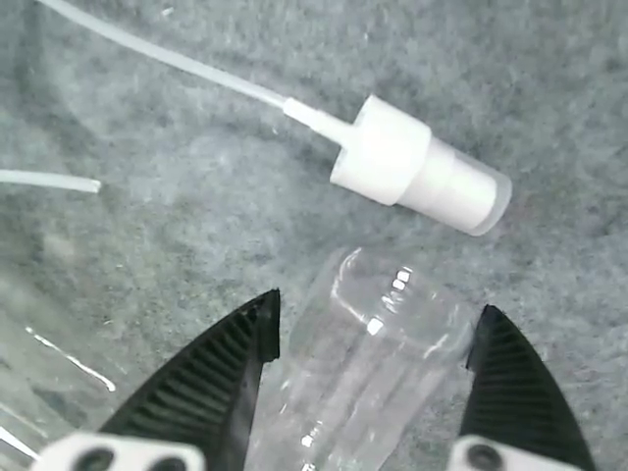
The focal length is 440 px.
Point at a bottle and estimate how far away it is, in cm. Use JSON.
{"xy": [380, 334], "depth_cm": 14.3}
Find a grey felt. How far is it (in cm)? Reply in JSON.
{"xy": [219, 210], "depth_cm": 13.1}
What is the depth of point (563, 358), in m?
0.144
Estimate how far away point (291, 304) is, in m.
0.142
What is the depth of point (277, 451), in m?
0.166
